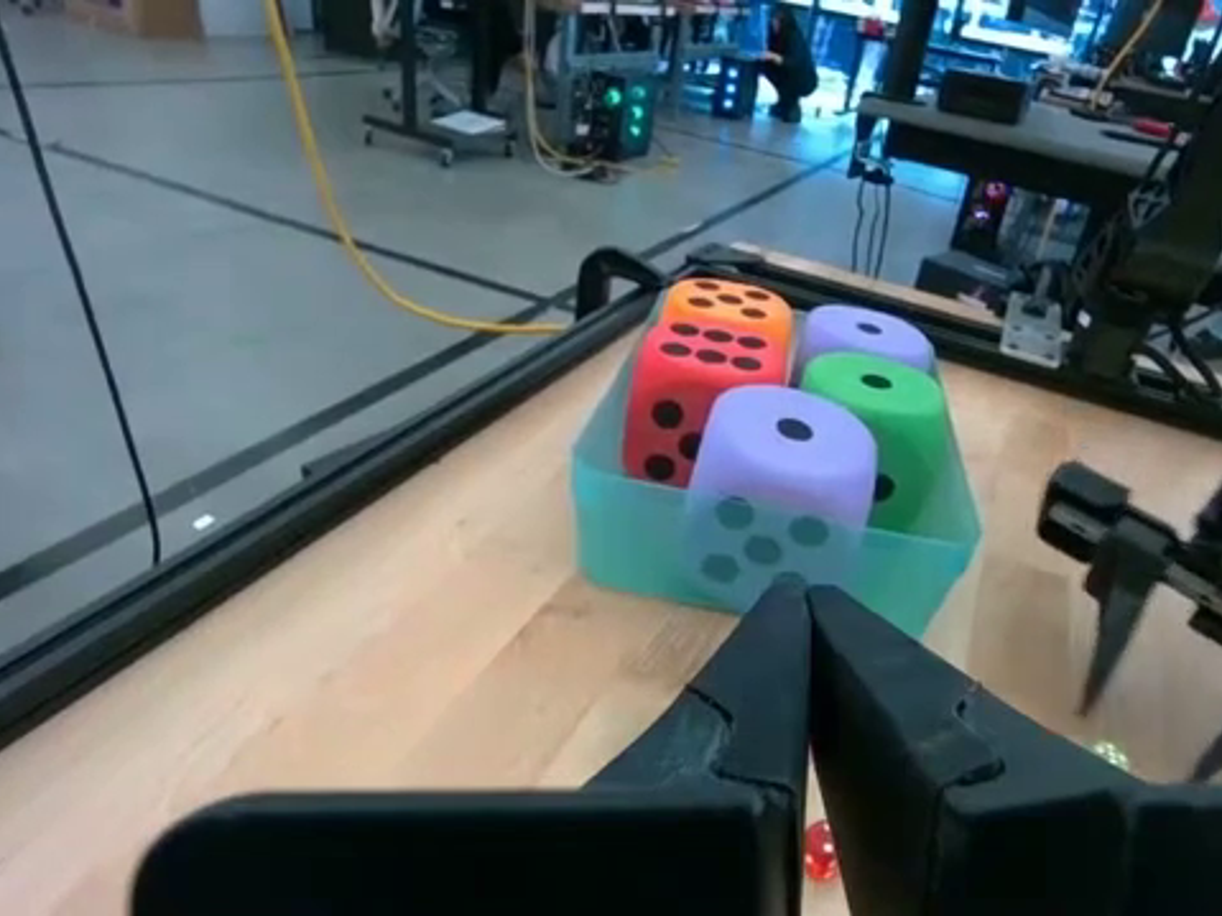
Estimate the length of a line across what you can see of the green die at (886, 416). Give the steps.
True span: about 8.9 cm
Edges: (854, 353), (927, 497)
Span in the image = sqrt((927 - 854)^2 + (497 - 353)^2) = 161 px
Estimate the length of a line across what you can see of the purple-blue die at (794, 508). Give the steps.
True span: about 7.3 cm
Edges: (693, 479), (860, 527)
Span in the image = sqrt((860 - 693)^2 + (527 - 479)^2) = 174 px
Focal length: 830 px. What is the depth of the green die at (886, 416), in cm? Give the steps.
Distance = focal length * true span / span in the image = 830 * 8.9 / 161 = 45.9 cm
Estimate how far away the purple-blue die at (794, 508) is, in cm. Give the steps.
Distance = focal length * true span / span in the image = 830 * 7.3 / 174 = 34.8 cm
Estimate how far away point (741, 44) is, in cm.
544.1
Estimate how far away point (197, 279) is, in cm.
247.9
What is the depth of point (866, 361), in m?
0.452
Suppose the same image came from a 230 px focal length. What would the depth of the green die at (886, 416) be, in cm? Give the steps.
Distance = focal length * true span / span in the image = 230 * 8.9 / 161 = 12.7 cm
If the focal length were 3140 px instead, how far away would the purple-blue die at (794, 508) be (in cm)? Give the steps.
Distance = focal length * true span / span in the image = 3140 * 7.3 / 174 = 131.7 cm
